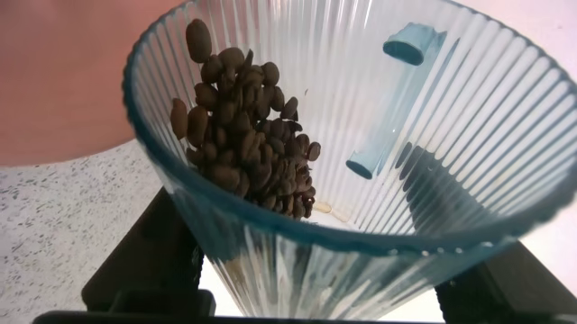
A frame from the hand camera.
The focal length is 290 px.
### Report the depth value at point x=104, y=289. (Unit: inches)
2.5 inches

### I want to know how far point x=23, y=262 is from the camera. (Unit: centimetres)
18.4 centimetres

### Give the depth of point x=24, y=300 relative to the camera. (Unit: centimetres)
20.4 centimetres

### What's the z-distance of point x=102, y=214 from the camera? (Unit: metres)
0.240 metres

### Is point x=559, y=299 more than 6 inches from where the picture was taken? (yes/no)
No

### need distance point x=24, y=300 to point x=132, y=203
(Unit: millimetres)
101 millimetres

